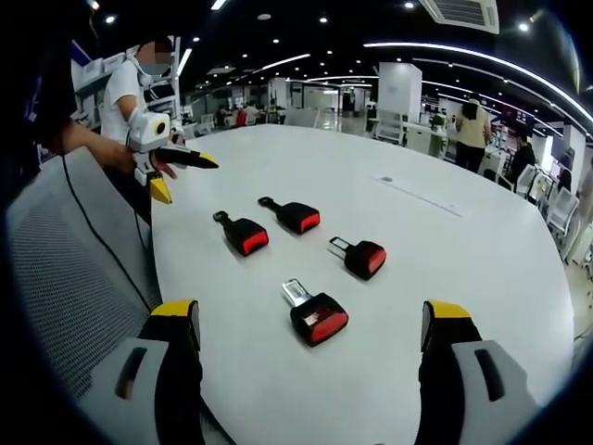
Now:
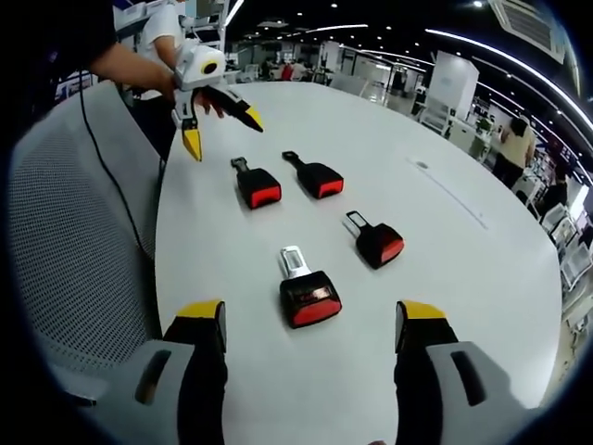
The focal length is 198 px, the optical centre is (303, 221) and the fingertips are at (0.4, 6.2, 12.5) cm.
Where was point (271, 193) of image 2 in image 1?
[259, 238]
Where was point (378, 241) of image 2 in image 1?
[363, 256]
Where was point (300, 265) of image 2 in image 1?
[302, 294]
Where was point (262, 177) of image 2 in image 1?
[247, 226]
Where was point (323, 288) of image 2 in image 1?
[329, 306]
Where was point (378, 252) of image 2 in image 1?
[365, 265]
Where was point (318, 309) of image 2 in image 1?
[329, 324]
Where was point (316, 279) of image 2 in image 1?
[320, 300]
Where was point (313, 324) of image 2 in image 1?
[328, 338]
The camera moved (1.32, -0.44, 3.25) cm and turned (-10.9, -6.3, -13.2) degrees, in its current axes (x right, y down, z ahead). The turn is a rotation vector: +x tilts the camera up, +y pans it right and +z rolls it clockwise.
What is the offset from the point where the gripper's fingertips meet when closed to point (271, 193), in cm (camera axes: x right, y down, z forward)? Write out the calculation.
Match in image 1: (259, 238)
Lens distortion: too large to triangulate
Depth by eye: about 27.9 cm
Right of the camera: about -4.5 cm
Down from the camera: about -4.1 cm
From the fingertips = (right, down, depth) - fingertips = (-4.5, -4.1, 27.9) - (0.4, 6.2, 12.5) = (-4.9, -10.3, 15.4) cm
Would the fingertips close on that exact spot? no
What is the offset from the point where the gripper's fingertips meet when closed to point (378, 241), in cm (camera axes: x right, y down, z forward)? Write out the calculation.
Match in image 1: (363, 256)
Lens distortion: small
With the camera's turn undone = (363, 256) rotated by (10.9, 6.3, 13.2) degrees = (380, 234)
Shift in y = 234 - 241 = -7 px, too small to triangulate
Depth by eye: about 23.0 cm
Right of the camera: about 9.2 cm
Down from the camera: about 2.4 cm
From the fingertips = (right, down, depth) - fingertips = (9.2, 2.4, 23.0) - (0.4, 6.2, 12.5) = (8.8, -3.8, 10.5) cm
Would the fingertips close on that exact spot? no
